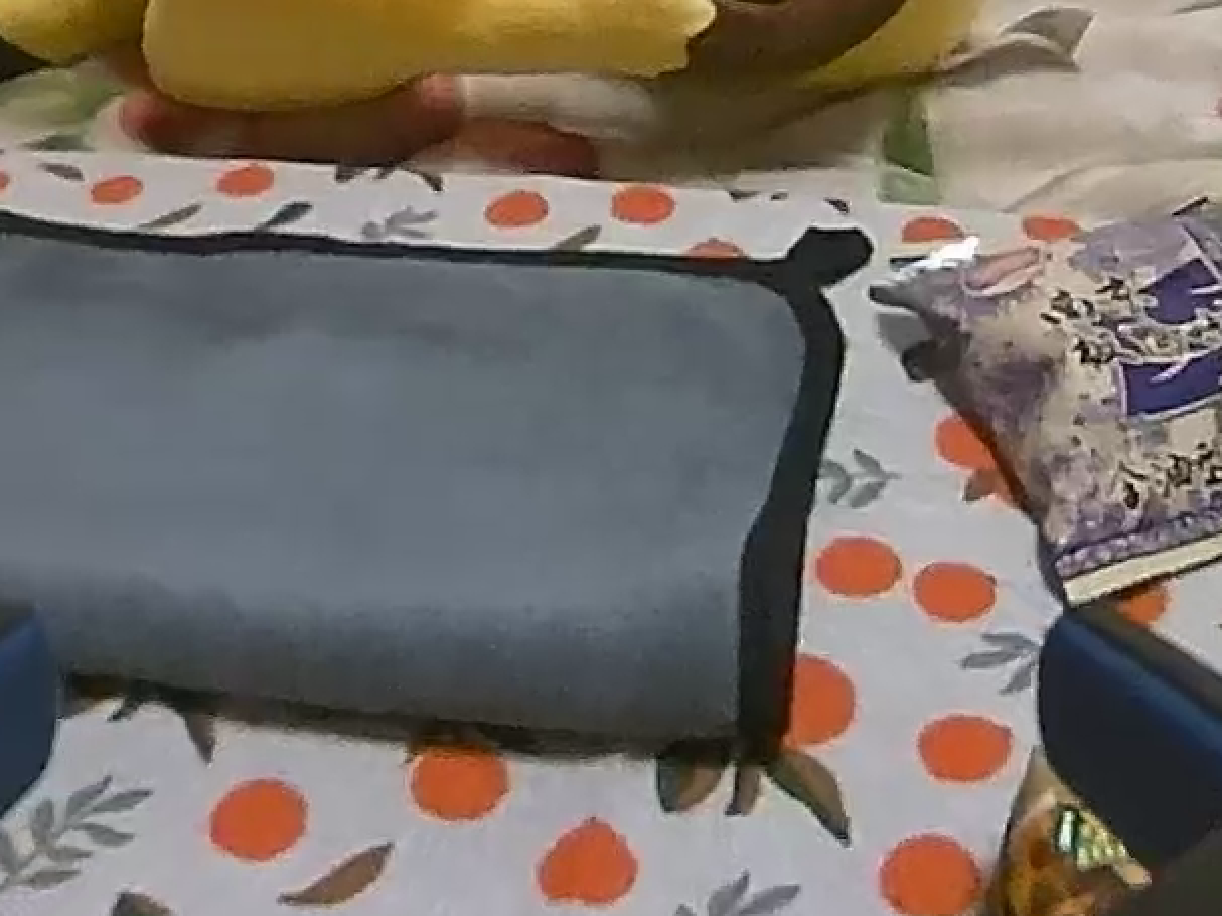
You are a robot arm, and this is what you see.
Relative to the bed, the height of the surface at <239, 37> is 3.9 cm.
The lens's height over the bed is 24.8 cm.
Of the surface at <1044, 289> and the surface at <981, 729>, the surface at <1044, 289> is higher.
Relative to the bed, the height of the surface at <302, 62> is 2.8 cm.
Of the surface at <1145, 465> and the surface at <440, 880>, the surface at <440, 880> is lower.
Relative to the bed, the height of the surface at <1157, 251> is 3.7 cm.
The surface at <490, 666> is 1.8 cm above the bed.
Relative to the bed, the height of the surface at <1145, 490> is 1.7 cm.
